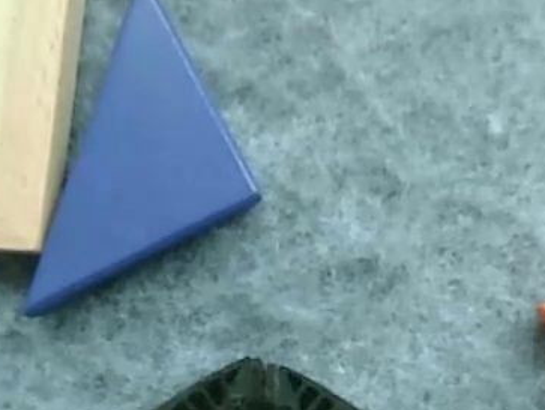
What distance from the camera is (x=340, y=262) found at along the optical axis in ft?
0.427

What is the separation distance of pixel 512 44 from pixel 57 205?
3.72 inches

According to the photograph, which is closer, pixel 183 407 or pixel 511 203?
pixel 183 407

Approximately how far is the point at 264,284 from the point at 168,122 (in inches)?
1.39

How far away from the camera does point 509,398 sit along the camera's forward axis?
125 millimetres

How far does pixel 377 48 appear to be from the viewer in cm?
13.7

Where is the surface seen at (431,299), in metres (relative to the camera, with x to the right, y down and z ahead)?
(0.031, 0.018, 0.128)

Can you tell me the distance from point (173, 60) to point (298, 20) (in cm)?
2.7

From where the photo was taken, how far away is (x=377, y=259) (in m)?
0.130

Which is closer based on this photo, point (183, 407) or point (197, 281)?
point (183, 407)

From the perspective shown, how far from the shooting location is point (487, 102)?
0.135 meters

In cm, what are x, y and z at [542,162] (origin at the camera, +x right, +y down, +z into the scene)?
(5.3, -0.8, 13.2)

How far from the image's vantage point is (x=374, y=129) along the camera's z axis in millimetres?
134

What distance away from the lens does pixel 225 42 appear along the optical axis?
0.138 m

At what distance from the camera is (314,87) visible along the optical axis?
136 mm

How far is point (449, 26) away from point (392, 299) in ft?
0.184

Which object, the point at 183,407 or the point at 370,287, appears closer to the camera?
the point at 183,407

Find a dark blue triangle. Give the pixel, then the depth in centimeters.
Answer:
(144, 161), 12.6 centimeters
